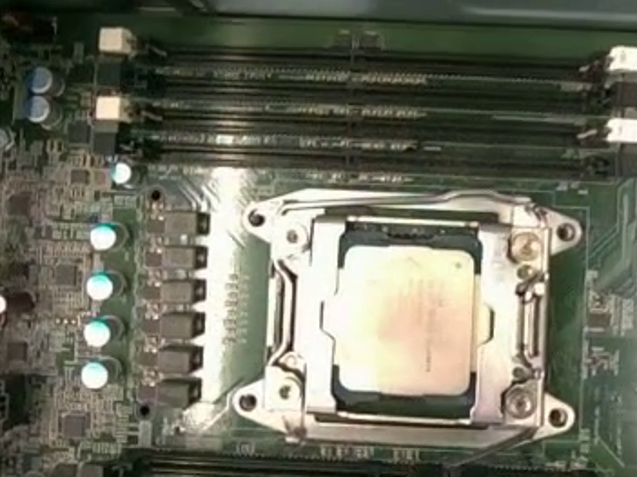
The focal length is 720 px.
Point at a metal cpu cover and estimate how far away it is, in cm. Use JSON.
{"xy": [409, 298], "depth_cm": 21.1}
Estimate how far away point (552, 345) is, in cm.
21.8
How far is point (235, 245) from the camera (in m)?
0.220
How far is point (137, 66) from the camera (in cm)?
21.2
